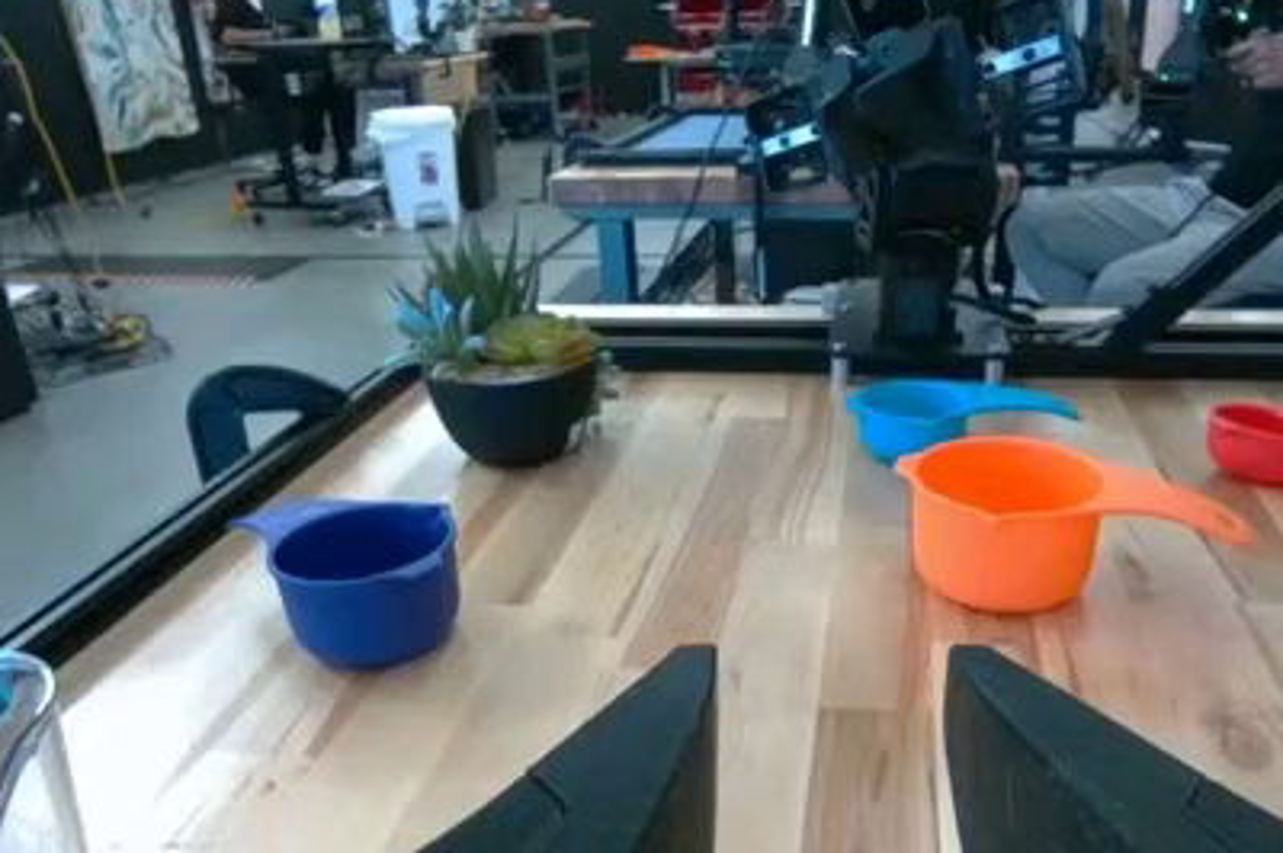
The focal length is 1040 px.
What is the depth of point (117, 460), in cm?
288.8
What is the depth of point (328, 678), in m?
0.427
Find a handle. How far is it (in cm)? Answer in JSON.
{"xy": [1140, 492], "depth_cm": 43.5}
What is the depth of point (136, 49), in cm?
404.9
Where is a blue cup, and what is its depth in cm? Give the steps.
Position in the image: (392, 575)
Opposite edges: (277, 585), (457, 585)
Span in pixels = 457 − 277 = 180 px
True span ≈ 6.9 cm
Depth = focal length × true span ÷ span in pixels = 1040 × 6.9 ÷ 180 = 39.9 cm
